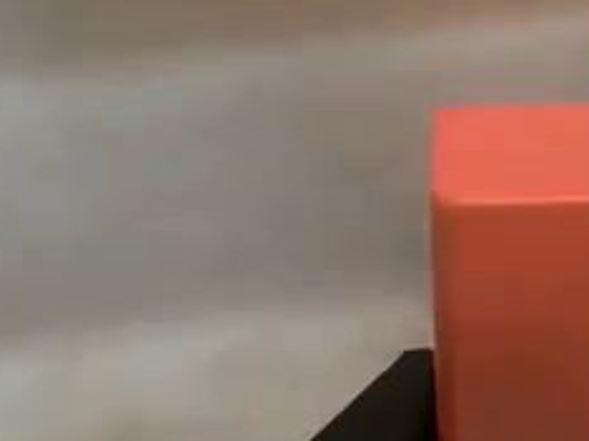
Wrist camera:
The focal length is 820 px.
Prompt: Determine whether the upright red-orange bar located at (587, 392) is located at a distance greater than 4cm from the camera. (Y/N)
Response: Y

Prompt: What is the true 3D distance from the point at (134, 149) to the point at (525, 266)? A rough figure will do.
Response: 7cm

Prompt: Find the real distance, not the image one, between the upright red-orange bar located at (587, 392) and the point at (457, 16). A rough figure will do.
Response: 6cm

Prompt: How far would I have to move to get from the point at (517, 41) to the point at (201, 284) in a straight line? A rough figure will do.
Response: 6cm

